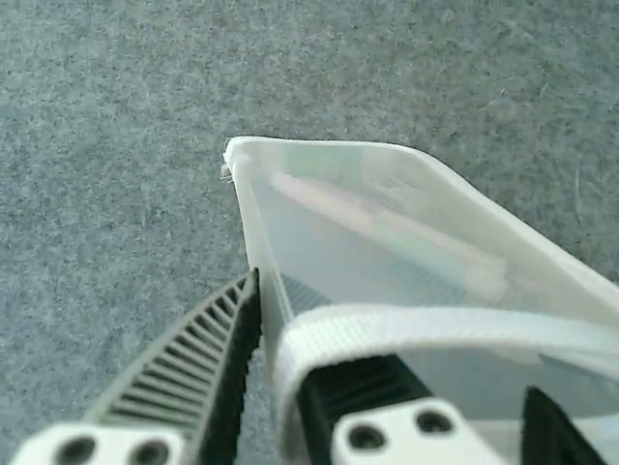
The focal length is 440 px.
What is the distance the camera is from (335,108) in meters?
0.284

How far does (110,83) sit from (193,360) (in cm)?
25.6

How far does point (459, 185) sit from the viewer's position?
0.272 metres

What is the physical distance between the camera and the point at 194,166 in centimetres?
27.8

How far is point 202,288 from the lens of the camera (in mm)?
263

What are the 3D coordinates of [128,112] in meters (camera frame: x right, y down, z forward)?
(-0.119, -0.082, 0.285)

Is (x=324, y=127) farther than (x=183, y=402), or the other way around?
(x=324, y=127)

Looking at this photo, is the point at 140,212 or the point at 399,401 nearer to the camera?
the point at 399,401

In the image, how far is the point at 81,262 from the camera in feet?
0.877

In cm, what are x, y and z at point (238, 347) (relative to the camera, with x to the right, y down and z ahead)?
(-1.7, 2.6, 10.6)

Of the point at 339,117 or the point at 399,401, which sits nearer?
the point at 399,401

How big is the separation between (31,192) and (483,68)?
301 millimetres

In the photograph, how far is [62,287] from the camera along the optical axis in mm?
265

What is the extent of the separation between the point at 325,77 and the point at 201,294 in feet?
0.529

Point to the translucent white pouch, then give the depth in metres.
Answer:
[406,241], 0.256 metres

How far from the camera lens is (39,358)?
0.844 feet

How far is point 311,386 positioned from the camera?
0.291ft

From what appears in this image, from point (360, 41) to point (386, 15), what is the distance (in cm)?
2.6
